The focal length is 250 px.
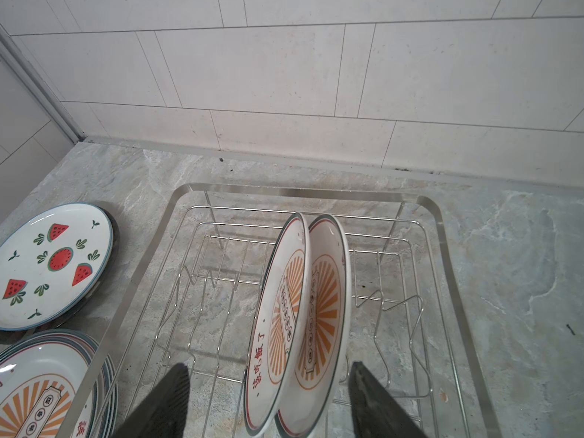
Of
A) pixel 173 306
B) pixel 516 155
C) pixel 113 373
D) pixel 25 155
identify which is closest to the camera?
pixel 113 373

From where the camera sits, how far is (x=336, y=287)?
18.3 centimetres

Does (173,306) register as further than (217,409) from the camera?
Yes

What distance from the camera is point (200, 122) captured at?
1.671 ft

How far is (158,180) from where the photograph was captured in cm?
47.7

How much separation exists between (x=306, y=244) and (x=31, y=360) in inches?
14.90

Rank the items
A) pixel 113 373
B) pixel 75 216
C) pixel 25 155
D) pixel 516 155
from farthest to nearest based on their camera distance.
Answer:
pixel 25 155 > pixel 516 155 > pixel 75 216 > pixel 113 373

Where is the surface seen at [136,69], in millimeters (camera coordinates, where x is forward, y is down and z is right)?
(447, -260, -290)

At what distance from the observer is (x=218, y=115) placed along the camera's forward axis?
0.489 m

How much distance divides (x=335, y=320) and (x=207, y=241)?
276 millimetres

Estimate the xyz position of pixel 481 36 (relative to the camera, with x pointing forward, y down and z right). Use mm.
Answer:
(340, -201, 221)

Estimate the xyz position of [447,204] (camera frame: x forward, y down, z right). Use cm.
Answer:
(42.3, -1.9, 23.9)

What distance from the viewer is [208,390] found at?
0.901ft

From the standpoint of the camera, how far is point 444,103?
1.322 feet

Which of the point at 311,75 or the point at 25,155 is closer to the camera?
the point at 311,75

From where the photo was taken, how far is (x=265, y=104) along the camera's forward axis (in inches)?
17.88

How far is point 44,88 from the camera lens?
0.509m

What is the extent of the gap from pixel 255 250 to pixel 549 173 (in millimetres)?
477

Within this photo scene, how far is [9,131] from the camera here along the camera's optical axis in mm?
472

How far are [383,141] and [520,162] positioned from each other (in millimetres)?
204

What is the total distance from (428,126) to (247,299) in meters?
0.378

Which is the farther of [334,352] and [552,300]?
[552,300]

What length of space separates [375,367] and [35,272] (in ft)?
1.686
